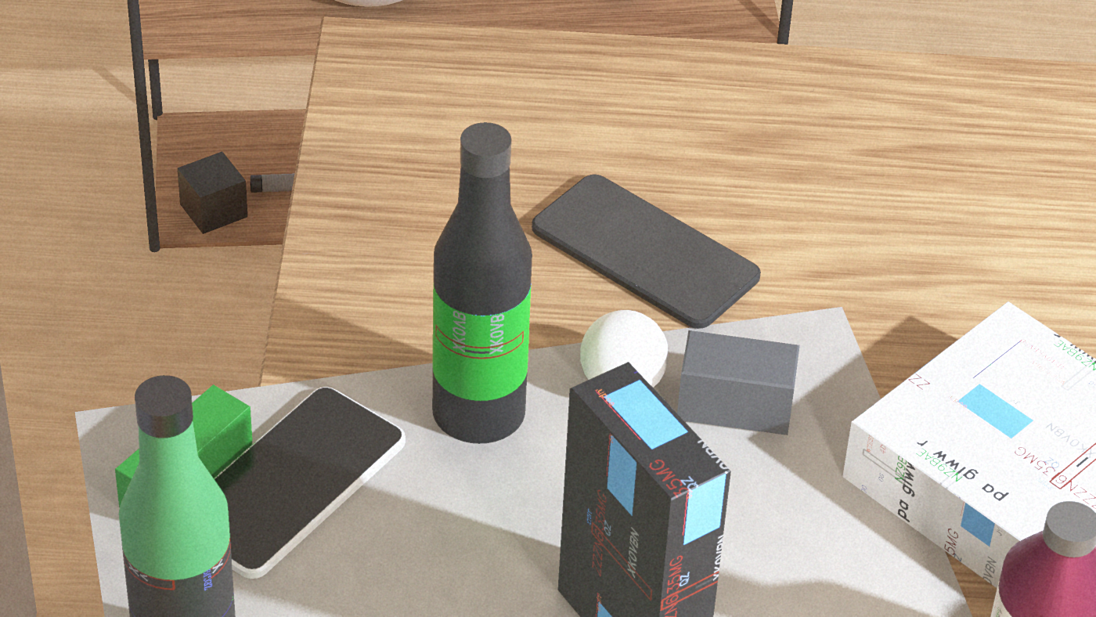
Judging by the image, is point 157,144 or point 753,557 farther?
point 157,144

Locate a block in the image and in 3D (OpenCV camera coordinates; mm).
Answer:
(737, 382), at (120, 47, 1772)

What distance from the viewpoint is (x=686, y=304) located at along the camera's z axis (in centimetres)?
186.9

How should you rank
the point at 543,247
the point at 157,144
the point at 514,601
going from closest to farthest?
the point at 514,601
the point at 543,247
the point at 157,144

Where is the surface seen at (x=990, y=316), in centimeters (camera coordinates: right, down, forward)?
(28.5, 0.5, 180.8)

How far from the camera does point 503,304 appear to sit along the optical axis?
1702 millimetres

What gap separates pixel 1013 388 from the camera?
176.3 centimetres

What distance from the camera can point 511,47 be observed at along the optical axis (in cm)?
206.6

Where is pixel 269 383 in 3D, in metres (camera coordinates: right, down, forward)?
(-0.180, 0.048, 1.817)

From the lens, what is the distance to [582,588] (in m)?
1.669

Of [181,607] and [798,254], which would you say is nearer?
[181,607]

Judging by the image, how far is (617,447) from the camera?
1553mm

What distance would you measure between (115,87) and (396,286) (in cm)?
134.3

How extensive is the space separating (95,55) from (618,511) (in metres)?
1.744

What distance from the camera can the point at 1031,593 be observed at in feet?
5.133

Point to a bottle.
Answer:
(481, 298)

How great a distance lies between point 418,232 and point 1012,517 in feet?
1.545

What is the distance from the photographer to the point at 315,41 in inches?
110.52

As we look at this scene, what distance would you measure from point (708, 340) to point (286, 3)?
1163 millimetres
